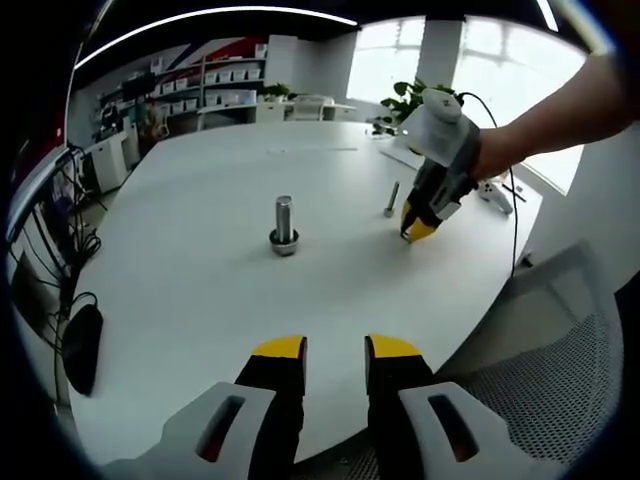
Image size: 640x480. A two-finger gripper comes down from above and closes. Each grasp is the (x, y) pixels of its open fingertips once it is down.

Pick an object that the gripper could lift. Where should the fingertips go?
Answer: [[267, 224], [301, 223]]

